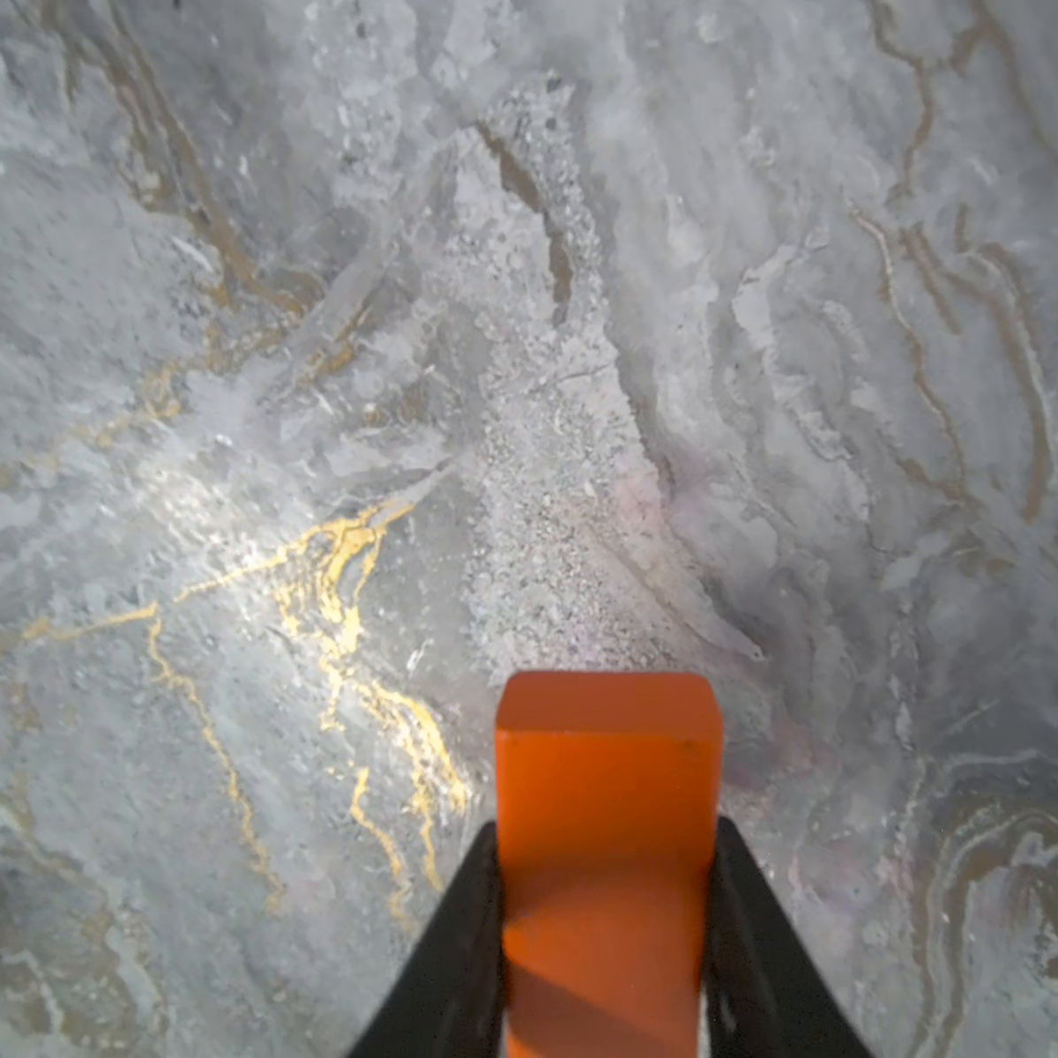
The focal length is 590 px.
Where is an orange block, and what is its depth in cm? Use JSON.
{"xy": [609, 743], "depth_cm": 7.2}
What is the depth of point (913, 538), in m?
0.125
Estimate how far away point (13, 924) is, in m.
0.144
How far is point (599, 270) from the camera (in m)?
0.119
